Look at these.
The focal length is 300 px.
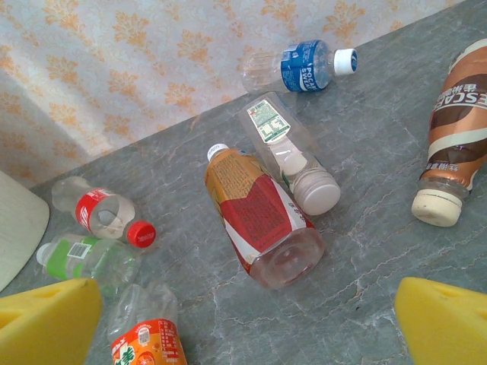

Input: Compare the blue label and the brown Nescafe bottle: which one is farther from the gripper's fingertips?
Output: the blue label
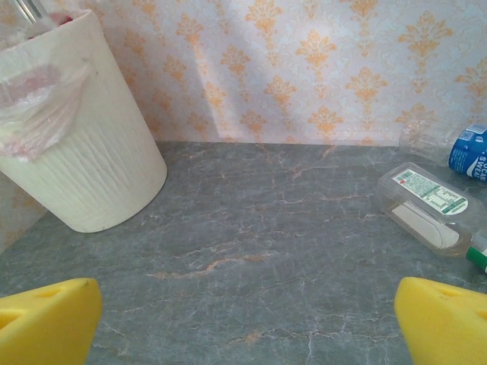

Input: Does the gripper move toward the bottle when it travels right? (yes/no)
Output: yes
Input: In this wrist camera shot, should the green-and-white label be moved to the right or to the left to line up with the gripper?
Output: left
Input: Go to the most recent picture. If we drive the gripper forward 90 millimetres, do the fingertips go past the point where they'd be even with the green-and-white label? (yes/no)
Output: no
